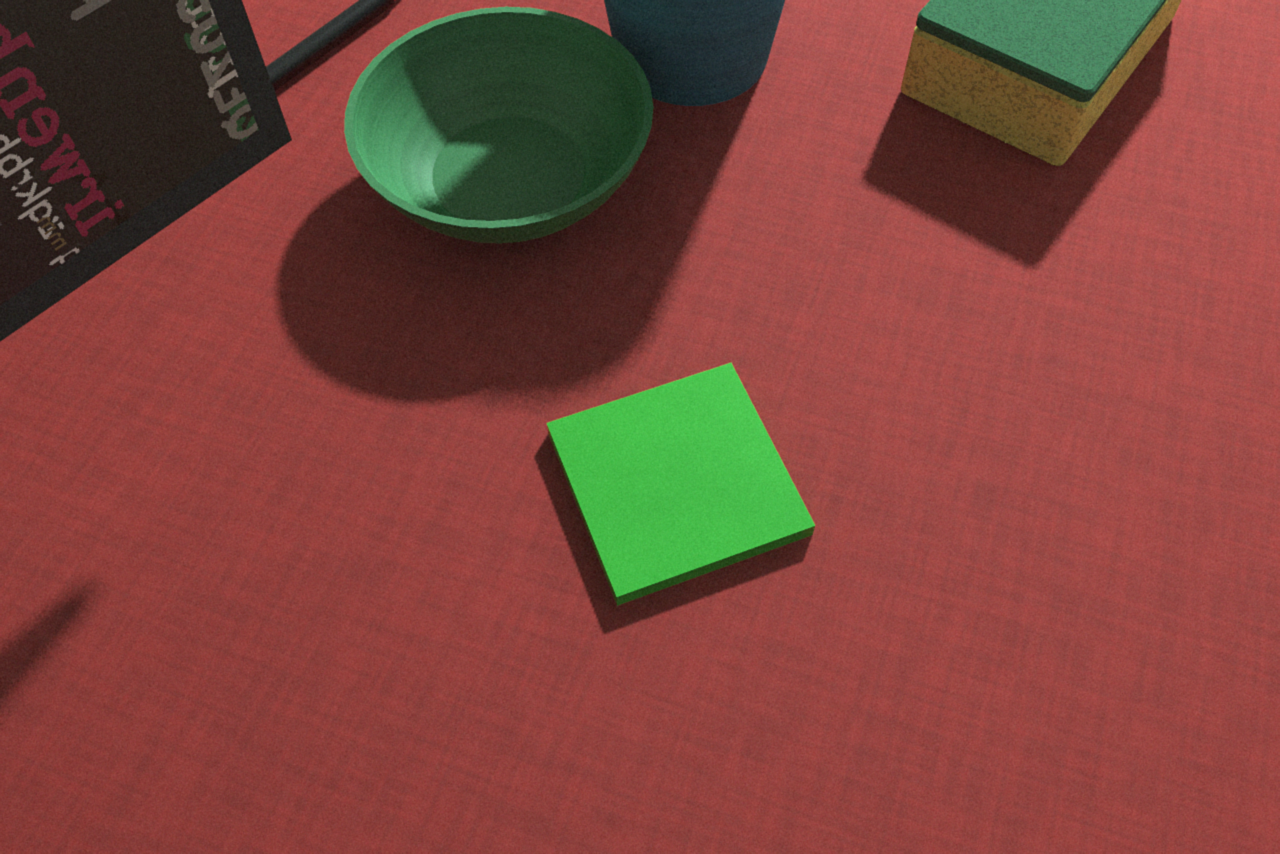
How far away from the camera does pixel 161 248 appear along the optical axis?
43.5 centimetres

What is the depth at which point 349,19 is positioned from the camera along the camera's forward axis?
48.7 cm

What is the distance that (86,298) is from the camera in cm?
42.4

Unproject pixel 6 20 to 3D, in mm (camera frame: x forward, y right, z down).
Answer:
(264, -142, -91)

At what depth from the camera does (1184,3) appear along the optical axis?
0.50 m

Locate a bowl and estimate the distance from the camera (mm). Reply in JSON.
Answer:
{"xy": [499, 122], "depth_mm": 462}

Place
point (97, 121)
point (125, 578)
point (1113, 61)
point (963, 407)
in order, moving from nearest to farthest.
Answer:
1. point (97, 121)
2. point (125, 578)
3. point (963, 407)
4. point (1113, 61)

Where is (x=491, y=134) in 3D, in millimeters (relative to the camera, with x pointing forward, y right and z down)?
(459, -58, -114)

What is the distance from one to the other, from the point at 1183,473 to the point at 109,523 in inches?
13.64

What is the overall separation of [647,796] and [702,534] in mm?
80

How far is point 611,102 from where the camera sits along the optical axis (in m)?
0.45

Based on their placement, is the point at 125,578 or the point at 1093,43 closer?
the point at 125,578

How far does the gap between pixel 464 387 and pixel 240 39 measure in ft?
0.44

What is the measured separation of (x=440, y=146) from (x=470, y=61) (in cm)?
3.5

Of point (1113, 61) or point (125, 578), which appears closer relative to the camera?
point (125, 578)

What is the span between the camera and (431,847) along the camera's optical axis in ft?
1.06

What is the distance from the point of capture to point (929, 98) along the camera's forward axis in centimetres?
46.5

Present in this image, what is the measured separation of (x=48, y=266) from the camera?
0.31m
